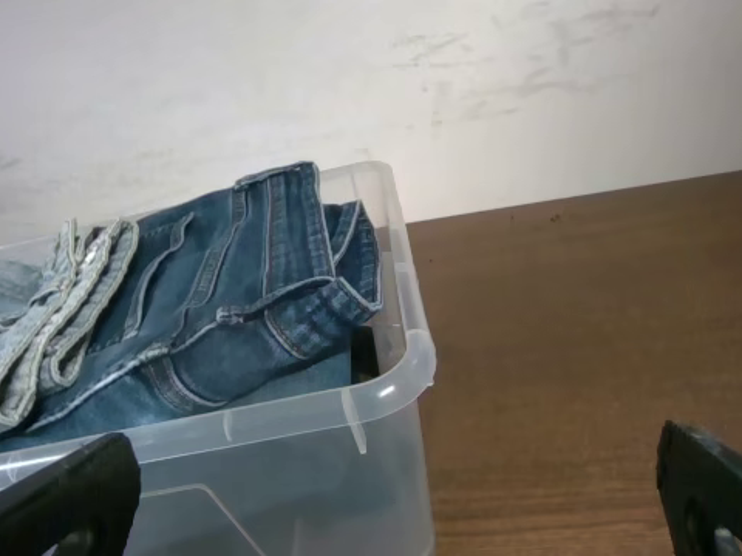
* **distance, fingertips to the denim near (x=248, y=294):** 0.18 m.
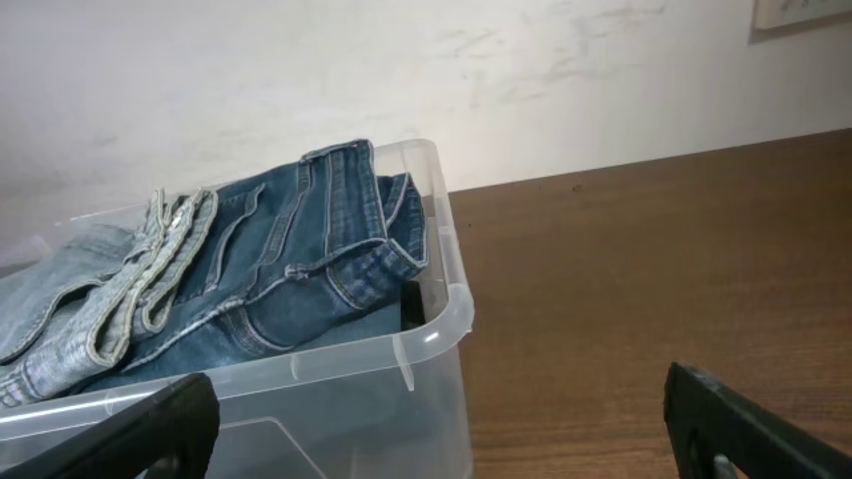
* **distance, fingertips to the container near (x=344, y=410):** 0.14 m.
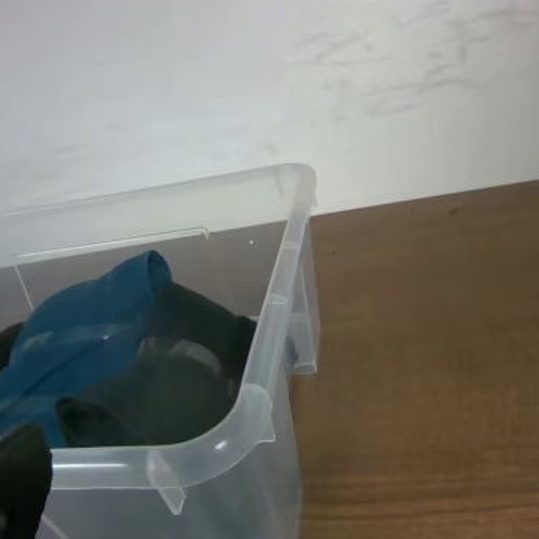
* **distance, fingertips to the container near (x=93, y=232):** 0.37 m.
